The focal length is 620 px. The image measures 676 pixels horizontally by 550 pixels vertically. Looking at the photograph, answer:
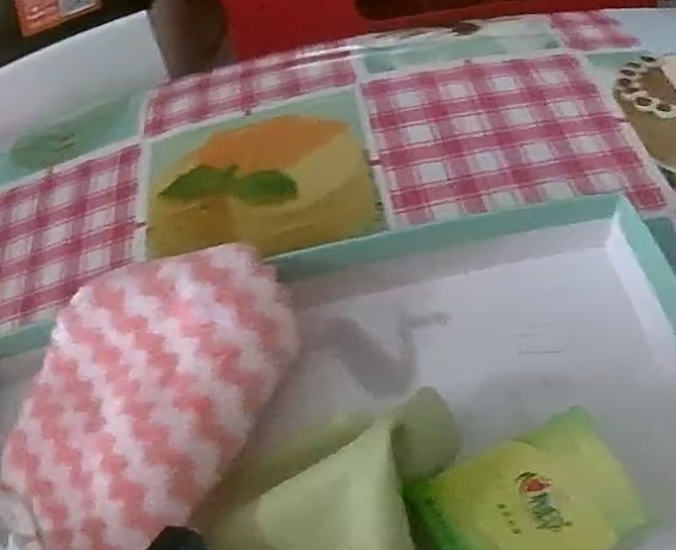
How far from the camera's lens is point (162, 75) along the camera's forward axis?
15.66 inches

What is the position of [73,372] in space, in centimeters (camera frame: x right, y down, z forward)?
(-10.6, 3.5, 22.8)

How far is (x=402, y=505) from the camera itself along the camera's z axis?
0.159m

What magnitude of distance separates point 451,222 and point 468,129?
0.090 metres

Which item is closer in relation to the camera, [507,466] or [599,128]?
[507,466]

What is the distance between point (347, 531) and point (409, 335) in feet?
0.290

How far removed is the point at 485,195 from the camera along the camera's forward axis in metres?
0.270

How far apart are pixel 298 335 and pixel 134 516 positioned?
0.281 ft

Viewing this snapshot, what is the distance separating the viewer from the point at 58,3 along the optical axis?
0.361m

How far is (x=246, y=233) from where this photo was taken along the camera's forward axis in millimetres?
279

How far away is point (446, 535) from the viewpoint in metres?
0.162

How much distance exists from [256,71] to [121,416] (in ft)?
0.741

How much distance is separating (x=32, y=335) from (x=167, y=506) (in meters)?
0.106

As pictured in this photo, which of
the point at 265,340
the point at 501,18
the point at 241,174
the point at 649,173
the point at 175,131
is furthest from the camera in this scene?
the point at 501,18

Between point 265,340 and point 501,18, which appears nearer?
point 265,340

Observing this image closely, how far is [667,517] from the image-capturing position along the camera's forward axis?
172 millimetres

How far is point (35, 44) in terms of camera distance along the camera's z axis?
371 mm

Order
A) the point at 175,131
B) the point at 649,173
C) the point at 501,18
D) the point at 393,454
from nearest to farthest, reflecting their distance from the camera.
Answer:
the point at 393,454
the point at 649,173
the point at 175,131
the point at 501,18

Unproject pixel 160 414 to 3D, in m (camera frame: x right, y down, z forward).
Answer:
(-0.059, 0.043, 0.194)

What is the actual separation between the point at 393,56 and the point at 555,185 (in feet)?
0.424

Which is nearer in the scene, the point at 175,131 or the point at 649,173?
the point at 649,173

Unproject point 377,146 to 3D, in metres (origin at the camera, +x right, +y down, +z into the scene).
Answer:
(0.018, -0.062, 0.297)

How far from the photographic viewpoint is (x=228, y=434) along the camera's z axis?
192mm
